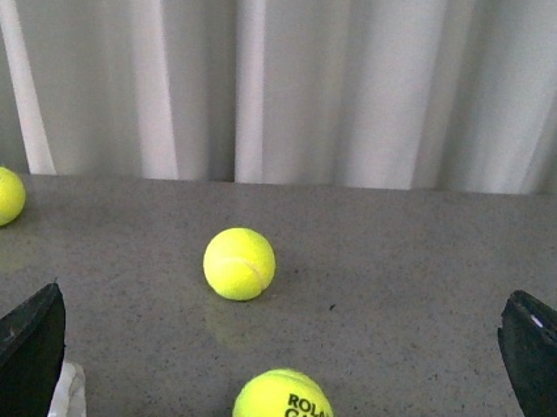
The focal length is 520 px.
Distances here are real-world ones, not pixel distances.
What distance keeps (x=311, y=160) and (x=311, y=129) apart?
0.159 feet

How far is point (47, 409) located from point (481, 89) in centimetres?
67.9

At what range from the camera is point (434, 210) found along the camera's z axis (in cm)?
67.0

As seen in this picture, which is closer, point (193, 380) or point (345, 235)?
point (193, 380)

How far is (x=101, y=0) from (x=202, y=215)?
0.284 m

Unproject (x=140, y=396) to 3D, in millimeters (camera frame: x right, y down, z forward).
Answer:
(-107, 147, 404)

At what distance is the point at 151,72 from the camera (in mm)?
620

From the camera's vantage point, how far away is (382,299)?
521mm

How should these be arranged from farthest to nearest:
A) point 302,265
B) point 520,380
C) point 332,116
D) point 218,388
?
point 332,116 → point 302,265 → point 218,388 → point 520,380

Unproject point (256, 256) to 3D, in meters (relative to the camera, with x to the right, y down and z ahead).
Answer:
(-0.021, 0.043, 0.480)

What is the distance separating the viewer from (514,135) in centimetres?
68.0

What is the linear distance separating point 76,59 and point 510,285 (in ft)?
1.829

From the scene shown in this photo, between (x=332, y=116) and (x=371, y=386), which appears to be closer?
(x=371, y=386)

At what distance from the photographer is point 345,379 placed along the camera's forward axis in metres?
0.436

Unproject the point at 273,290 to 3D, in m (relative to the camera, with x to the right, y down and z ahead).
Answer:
(-0.006, 0.081, 0.523)

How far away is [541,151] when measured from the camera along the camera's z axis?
698 millimetres

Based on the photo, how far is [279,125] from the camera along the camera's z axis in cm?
65.6

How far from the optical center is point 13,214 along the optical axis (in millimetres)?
574

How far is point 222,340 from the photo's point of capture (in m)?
0.461

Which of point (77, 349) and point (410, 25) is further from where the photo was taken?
point (410, 25)

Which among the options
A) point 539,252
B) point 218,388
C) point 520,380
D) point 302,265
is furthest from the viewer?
point 539,252

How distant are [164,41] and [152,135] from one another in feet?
0.443

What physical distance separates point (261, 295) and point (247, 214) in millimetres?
149
